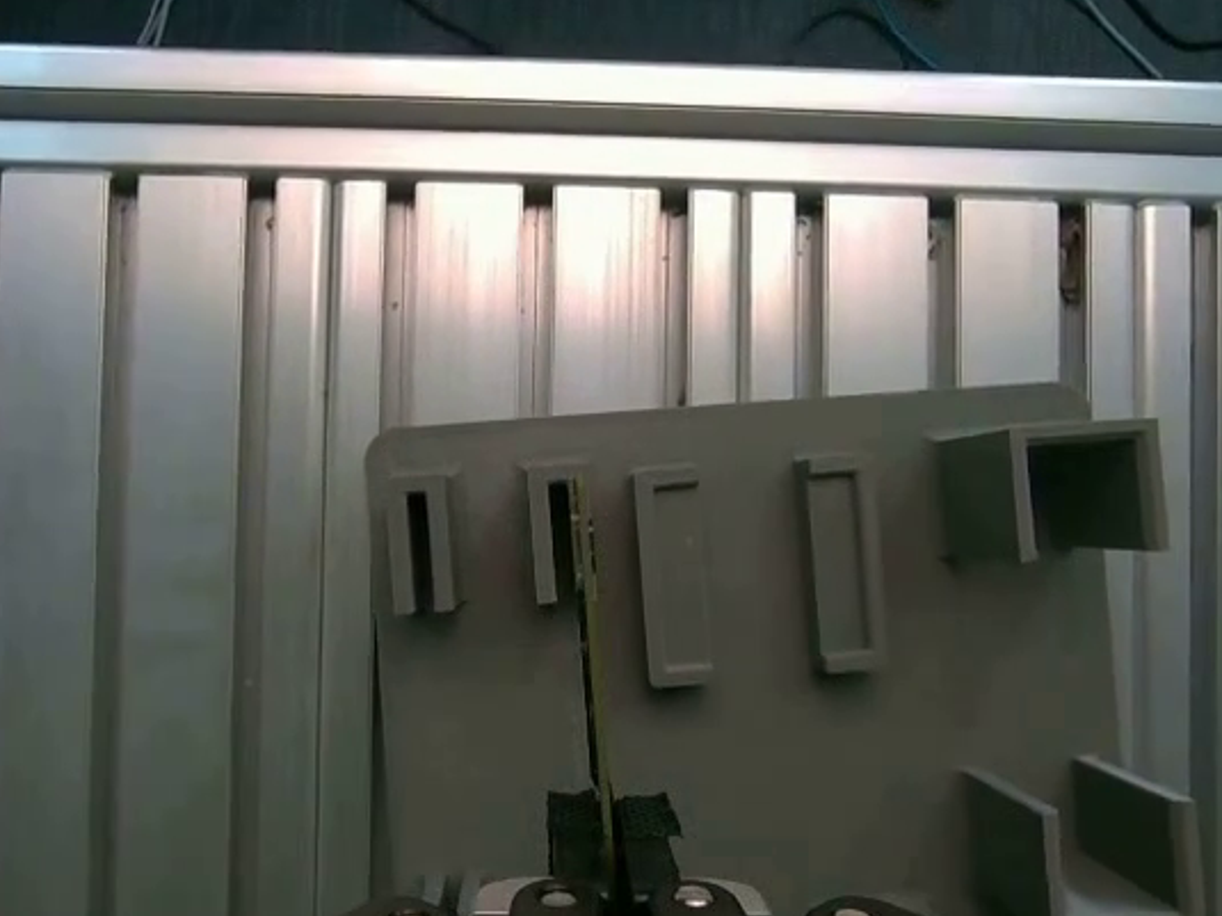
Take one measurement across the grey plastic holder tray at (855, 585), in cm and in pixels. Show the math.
Actual span ≈ 20.6 cm
Edge pixels: (383, 710), (1110, 663)
Apparent span = sqrt((1110 - 383)^2 + (710 - 663)^2) = 729 px
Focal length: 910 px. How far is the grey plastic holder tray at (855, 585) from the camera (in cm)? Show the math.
Distance = focal length * actual span / apparent span = 910 * 20.6 / 729 = 25.7 cm
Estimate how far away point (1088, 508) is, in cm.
23.9
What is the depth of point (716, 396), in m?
0.261
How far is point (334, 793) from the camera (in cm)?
25.5
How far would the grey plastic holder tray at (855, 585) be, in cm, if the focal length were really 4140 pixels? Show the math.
Distance = focal length * actual span / apparent span = 4140 * 20.6 / 729 = 117.0 cm
